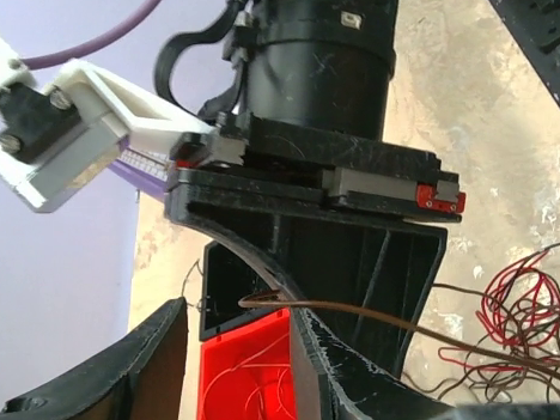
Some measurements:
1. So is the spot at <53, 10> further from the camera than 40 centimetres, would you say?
yes
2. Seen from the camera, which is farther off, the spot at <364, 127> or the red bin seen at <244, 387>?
the red bin seen at <244, 387>
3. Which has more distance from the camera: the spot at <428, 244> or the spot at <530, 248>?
the spot at <530, 248>
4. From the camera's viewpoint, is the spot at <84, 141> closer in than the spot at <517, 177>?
yes
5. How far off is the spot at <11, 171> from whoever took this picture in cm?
13.7 centimetres
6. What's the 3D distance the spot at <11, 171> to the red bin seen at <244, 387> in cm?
40.7 centimetres
